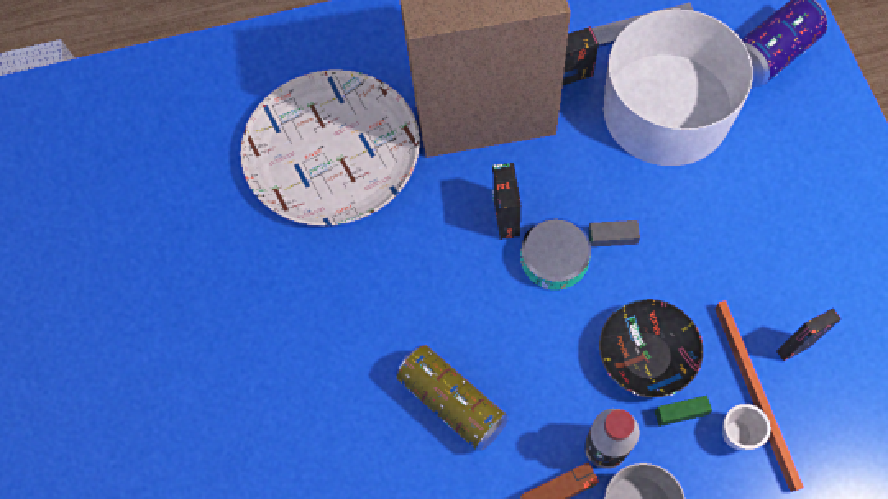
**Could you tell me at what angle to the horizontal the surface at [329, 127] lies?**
About 0 deg

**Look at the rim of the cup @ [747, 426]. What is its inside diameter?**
About 1.7 in

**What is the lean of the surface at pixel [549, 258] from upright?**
About 90 deg

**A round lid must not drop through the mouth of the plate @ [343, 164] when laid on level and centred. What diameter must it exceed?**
About 8.9 in

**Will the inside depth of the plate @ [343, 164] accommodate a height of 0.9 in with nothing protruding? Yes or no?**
No

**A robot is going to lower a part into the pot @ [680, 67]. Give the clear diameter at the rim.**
About 6.9 in

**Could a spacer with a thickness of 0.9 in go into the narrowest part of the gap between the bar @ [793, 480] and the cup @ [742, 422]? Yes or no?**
No

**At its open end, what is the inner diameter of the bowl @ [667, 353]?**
About 4.6 in

